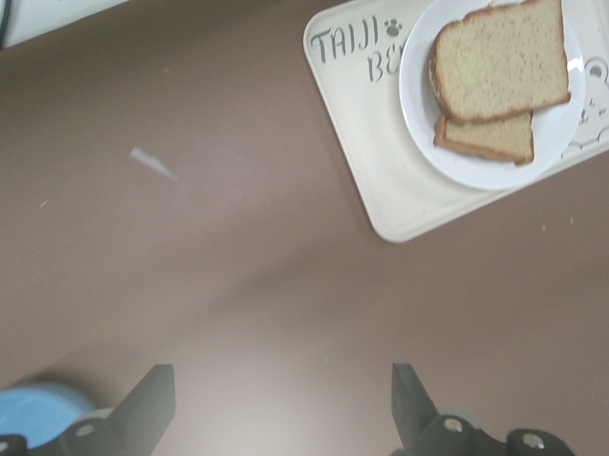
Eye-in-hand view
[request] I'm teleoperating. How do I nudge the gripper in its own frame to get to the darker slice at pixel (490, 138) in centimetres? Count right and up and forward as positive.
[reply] [+21, +15, +26]
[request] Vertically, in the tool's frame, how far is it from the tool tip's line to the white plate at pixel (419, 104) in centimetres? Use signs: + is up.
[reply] +19
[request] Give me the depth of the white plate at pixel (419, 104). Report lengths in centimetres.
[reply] 42
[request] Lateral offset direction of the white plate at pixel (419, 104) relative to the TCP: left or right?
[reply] right
